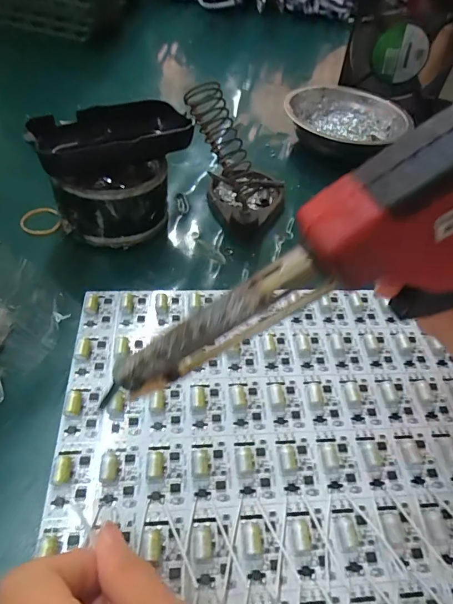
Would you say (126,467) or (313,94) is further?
(313,94)

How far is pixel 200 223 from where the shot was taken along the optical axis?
0.337 metres

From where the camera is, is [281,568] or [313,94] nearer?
[281,568]

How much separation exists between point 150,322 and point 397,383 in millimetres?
159

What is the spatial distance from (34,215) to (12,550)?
23.8 centimetres

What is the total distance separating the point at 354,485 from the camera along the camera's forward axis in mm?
206

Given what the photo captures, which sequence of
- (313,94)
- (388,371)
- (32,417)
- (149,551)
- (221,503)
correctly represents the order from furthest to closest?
(313,94)
(388,371)
(32,417)
(221,503)
(149,551)

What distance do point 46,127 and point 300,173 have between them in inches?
8.90

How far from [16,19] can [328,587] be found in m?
0.806

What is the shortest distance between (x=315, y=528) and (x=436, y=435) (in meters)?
0.090

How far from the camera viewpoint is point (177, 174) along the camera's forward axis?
15.00 inches

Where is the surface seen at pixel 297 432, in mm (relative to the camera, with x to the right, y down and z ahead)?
(39, 72, 222)

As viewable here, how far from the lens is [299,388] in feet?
0.782

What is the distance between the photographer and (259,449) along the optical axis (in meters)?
0.213

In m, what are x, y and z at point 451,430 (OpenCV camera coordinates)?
(0.128, 0.073, 0.229)

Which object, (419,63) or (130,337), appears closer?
(130,337)

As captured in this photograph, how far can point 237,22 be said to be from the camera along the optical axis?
0.817 metres

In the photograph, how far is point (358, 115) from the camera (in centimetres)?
43.4

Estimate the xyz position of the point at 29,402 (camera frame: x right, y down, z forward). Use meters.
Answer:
(-0.110, 0.056, 0.224)

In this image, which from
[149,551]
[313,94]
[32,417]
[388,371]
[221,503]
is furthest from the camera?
[313,94]

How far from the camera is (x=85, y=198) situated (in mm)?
271

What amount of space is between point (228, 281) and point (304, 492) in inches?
5.80

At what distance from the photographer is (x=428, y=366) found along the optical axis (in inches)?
10.05
